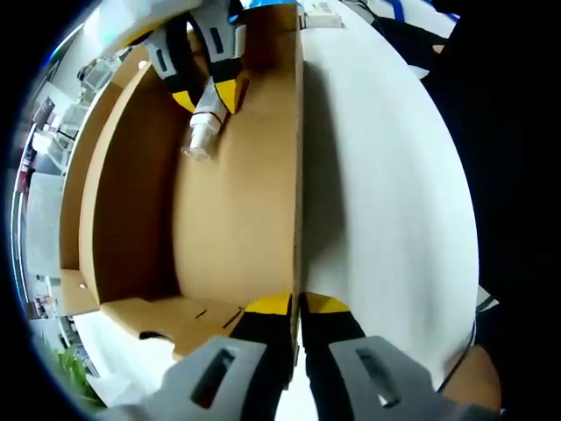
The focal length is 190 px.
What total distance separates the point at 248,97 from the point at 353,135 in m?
0.12

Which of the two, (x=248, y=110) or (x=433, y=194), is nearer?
(x=433, y=194)

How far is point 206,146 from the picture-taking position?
0.16 meters

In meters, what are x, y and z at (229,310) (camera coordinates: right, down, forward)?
(-0.054, 0.082, 0.133)

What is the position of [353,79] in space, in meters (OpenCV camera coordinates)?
(0.073, -0.161, 0.173)

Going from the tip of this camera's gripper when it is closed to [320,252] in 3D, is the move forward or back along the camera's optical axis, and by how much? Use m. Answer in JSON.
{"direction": "forward", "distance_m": 0.027}

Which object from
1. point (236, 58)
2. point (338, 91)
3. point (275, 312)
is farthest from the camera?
point (338, 91)

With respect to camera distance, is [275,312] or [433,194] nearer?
[275,312]

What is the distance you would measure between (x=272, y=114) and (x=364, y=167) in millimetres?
106

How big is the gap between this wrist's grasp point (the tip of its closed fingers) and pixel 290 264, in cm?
2.5

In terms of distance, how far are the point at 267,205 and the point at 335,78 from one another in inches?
6.77

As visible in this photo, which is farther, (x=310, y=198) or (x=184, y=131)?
(x=184, y=131)

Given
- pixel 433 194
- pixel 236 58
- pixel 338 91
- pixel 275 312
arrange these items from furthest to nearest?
pixel 338 91 → pixel 433 194 → pixel 236 58 → pixel 275 312

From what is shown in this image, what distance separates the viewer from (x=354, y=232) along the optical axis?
15.0cm

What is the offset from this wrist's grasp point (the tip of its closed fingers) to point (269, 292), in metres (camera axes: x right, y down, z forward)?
(-0.018, 0.018, 0.022)

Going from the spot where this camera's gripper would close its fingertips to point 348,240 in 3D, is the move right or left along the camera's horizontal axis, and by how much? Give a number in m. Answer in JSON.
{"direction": "right", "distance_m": 0.049}

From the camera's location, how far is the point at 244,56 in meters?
0.17

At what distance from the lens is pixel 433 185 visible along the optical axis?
146 mm

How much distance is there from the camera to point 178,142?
0.18 m

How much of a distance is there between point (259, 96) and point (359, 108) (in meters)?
0.11

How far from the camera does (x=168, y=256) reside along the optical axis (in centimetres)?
16.3

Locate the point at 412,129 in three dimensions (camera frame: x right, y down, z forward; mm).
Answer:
(130, -91, 157)

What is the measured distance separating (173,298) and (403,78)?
0.38 meters

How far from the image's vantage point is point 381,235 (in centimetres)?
14.7

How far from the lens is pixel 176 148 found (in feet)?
0.60

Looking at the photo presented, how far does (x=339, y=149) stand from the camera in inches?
6.37

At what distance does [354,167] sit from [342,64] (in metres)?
0.15
